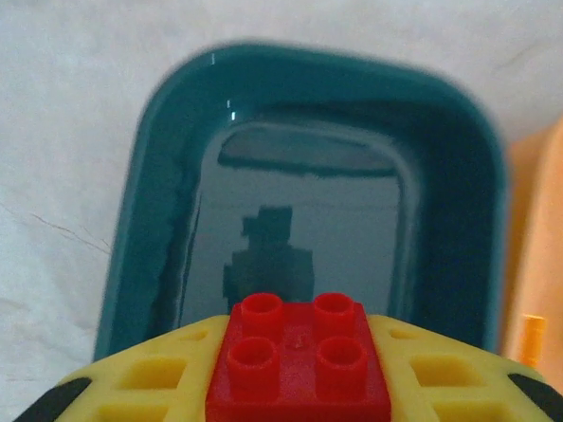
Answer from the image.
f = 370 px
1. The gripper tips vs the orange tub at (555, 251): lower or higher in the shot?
lower
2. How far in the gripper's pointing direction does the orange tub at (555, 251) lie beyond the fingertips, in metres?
0.119
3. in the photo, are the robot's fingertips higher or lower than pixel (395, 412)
higher
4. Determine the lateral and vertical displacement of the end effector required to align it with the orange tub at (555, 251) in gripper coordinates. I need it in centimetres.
right: 16.0, down: 5.7
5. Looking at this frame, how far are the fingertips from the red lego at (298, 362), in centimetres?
2.5
